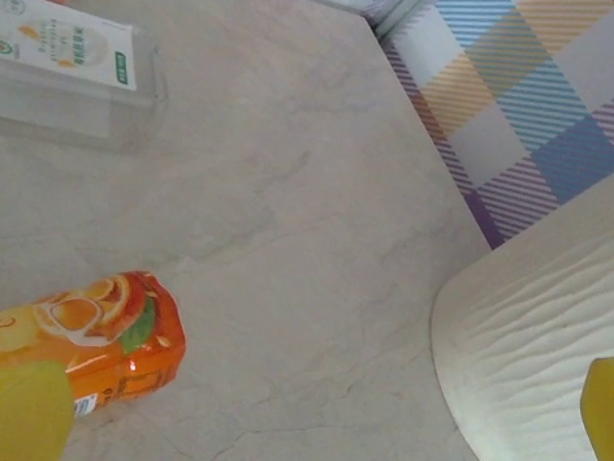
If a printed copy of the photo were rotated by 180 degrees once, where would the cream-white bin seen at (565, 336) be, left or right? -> left
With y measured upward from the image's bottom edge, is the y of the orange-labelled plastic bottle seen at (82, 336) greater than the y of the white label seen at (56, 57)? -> no
